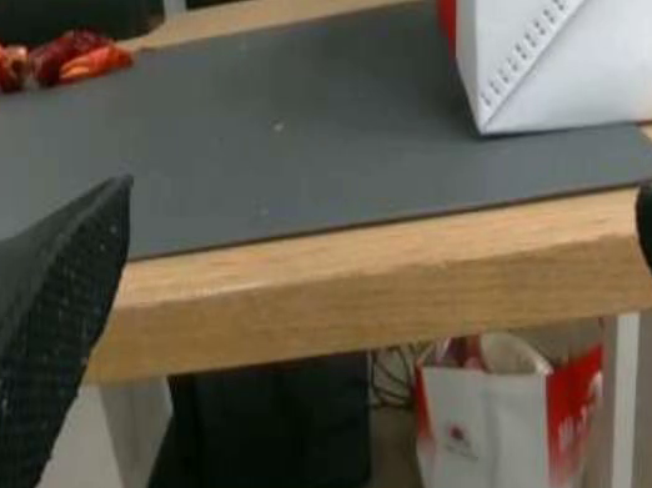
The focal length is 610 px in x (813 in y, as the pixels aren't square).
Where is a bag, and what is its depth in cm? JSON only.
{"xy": [501, 427], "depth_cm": 94.6}
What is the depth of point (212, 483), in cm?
118.9
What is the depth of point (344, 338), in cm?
23.0
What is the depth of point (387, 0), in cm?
63.7
